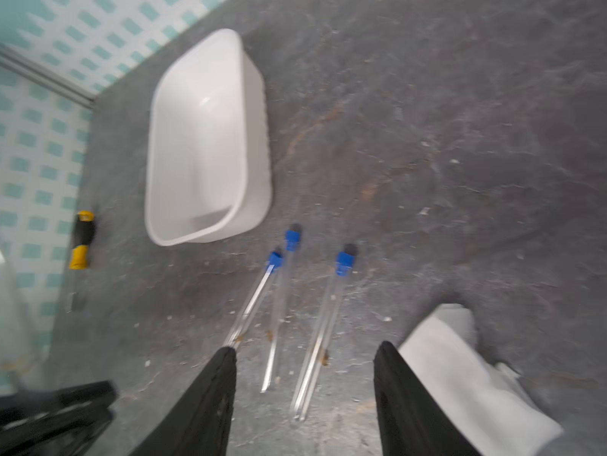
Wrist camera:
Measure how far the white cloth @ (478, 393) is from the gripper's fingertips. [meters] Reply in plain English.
The gap between the jaw tips and the white cloth @ (478, 393) is about 0.172 m.

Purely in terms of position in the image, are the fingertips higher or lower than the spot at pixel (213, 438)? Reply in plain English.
The fingertips are higher in the image.

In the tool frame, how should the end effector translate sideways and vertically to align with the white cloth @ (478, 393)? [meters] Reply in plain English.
To line the gripper up with the white cloth @ (478, 393) in its own frame, it should move 0.129 m right and 0.101 m down.

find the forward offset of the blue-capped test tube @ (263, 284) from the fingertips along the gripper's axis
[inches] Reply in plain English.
The remaining forward travel before the fingers are even with the blue-capped test tube @ (263, 284) is 6.8 in.

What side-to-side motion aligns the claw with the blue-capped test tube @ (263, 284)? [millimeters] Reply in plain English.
The left/right displacement of the blue-capped test tube @ (263, 284) relative to the tool tip is 47 mm left.

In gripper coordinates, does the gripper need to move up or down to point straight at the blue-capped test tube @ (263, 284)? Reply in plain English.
In the tool frame, the vertical direction toward the blue-capped test tube @ (263, 284) is down.

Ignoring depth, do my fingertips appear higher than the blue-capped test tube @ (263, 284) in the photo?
No.

